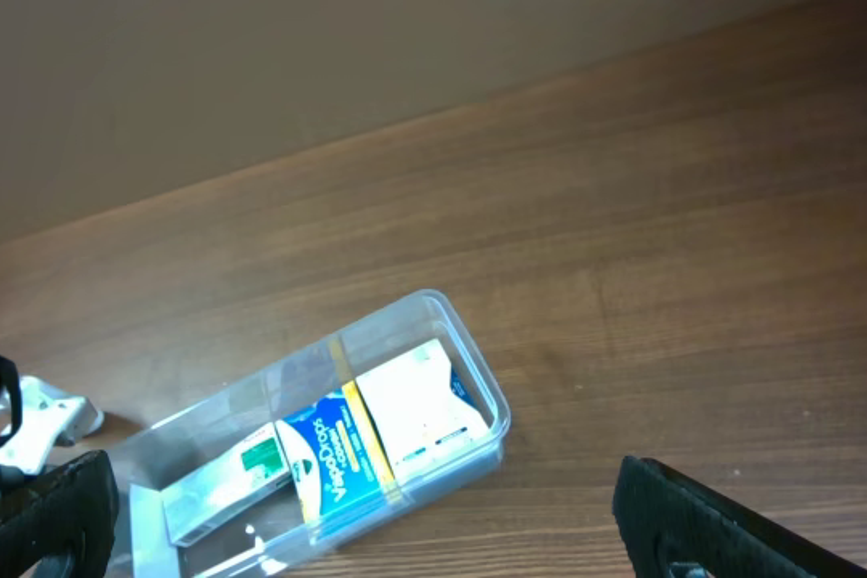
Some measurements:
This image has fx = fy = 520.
Tell me whether the container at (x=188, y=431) is left or right of the end effector. Left, that's it.
200 millimetres forward along the gripper axis — would that still leave it short of the container? Return a boolean. True
